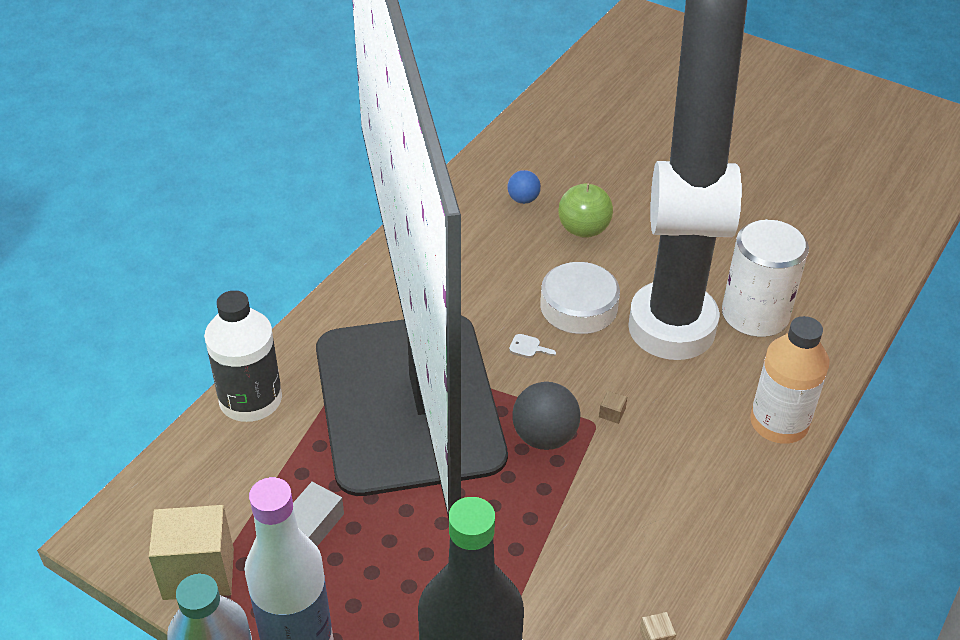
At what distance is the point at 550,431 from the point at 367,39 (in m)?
0.402

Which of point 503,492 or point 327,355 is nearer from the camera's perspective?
point 503,492

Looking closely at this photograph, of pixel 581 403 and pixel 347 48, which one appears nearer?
pixel 581 403

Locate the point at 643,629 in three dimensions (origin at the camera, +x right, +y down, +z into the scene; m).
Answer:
(0.142, 0.268, 1.063)

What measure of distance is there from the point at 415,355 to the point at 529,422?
169mm

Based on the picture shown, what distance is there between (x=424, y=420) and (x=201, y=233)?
5.347ft

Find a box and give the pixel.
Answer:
(191, 547)

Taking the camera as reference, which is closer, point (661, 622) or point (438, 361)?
point (438, 361)

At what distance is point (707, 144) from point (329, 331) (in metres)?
0.444

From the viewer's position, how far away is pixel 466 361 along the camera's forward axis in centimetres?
128.3

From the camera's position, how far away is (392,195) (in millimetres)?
1068

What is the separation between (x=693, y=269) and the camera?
1.231 meters

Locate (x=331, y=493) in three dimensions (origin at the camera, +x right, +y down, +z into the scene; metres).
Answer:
(-0.138, 0.161, 1.143)

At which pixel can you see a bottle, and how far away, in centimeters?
(790, 383), 116.3 centimeters

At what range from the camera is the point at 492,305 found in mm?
1356

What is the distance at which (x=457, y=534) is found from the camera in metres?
0.790

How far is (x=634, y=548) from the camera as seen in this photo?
113.6cm

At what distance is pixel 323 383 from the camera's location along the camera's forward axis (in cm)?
125.9

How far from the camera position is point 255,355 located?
1.176m
